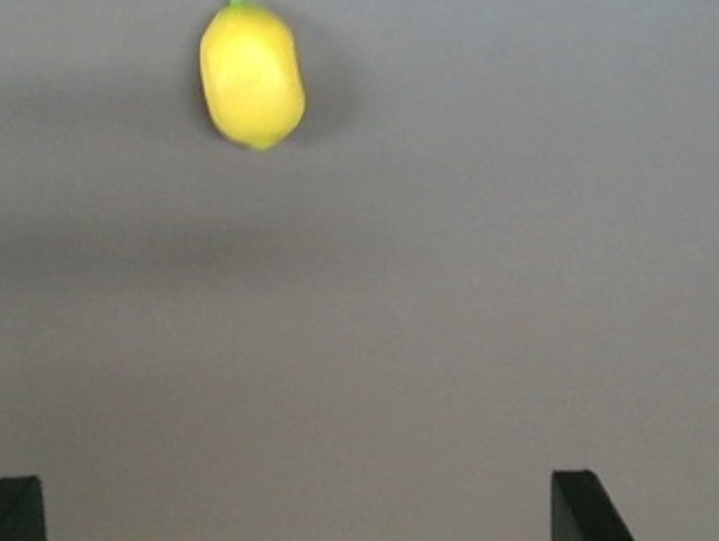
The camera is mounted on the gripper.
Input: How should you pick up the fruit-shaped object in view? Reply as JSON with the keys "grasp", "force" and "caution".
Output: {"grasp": "close the jaws across its narrower sides, around the middle", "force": "gentle but firm", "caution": "its rounded shape may roll or slip if gripped off-centre"}
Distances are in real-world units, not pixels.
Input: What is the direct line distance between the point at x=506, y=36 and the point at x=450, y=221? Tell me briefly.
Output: Roughly 12.6 cm in a straight line.
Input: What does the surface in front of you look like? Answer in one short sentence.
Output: It is a plain, smooth-looking grey surface.
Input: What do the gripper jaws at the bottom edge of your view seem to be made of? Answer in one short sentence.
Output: They seem to be made of a dark, hard material, perhaps plastic, though it's hard to be certain.
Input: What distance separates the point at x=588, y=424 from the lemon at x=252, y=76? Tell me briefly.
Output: The distance is about 33.9 cm.
